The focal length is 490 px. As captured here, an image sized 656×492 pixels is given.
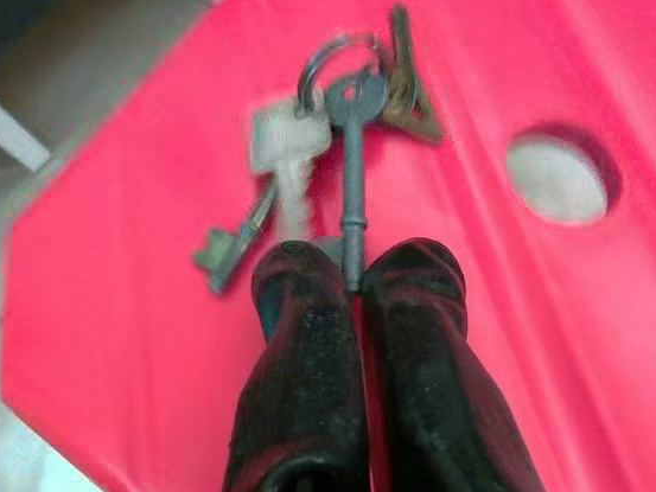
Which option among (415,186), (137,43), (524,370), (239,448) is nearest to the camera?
(239,448)

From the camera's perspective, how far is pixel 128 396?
11.7cm

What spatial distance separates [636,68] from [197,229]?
0.128 meters

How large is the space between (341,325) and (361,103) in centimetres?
7.8

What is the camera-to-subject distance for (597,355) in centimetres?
10.1

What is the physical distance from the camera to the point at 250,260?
125mm

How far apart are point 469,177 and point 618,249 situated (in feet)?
0.124

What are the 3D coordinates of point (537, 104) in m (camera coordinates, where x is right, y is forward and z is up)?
(0.057, 0.133, 0.039)

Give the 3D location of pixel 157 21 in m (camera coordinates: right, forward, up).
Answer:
(-0.285, 0.800, 0.374)

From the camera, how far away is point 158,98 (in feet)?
0.493

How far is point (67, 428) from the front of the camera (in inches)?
4.52

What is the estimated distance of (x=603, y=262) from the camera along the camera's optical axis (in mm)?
110

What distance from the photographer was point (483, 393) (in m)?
0.060

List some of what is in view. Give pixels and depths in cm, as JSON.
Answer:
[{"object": "red stool", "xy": [554, 363], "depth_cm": 10.3}, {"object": "keys", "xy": [324, 127], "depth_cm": 12.6}]

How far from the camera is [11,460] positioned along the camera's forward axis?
20.65 inches

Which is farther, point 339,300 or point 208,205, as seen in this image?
point 208,205

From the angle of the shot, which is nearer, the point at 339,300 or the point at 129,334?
the point at 339,300

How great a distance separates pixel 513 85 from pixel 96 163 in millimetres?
124
